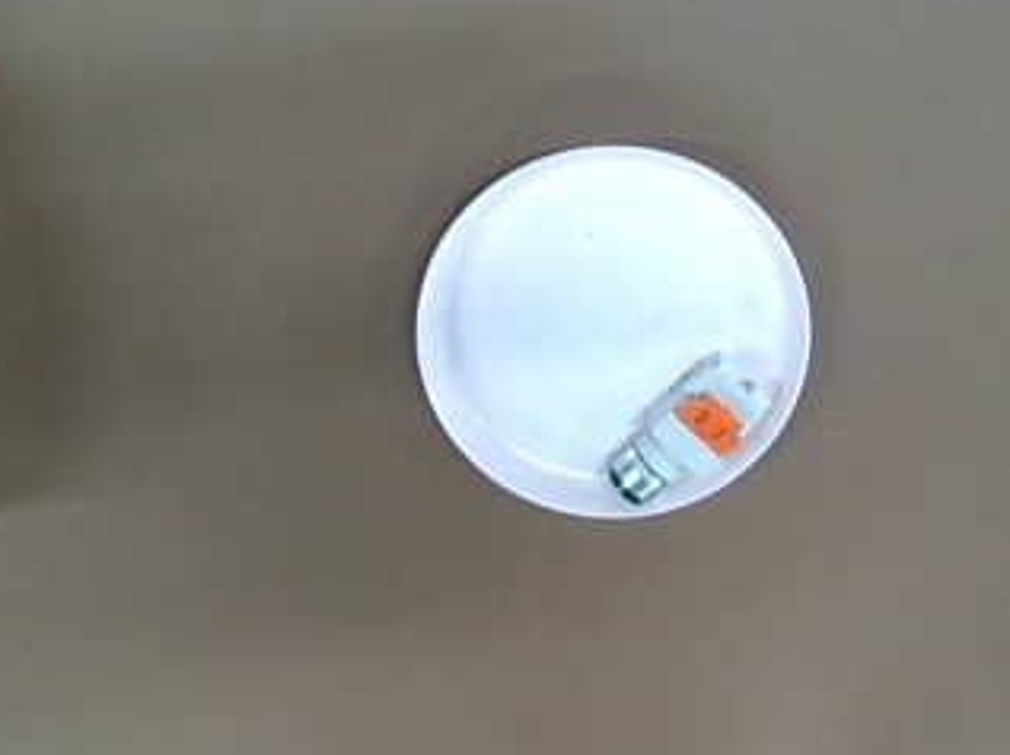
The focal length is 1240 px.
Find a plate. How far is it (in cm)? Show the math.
Location: (600, 266)
Endpoints: (418, 332), (810, 332)
Span in pixels = 810 − 418 = 392 px
True span ≈ 18.5 cm
Distance = focal length × true span ÷ span in pixels = 1240 × 18.5 ÷ 392 = 58.5 cm
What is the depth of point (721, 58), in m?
0.550
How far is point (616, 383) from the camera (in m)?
0.602
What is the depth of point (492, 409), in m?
0.604
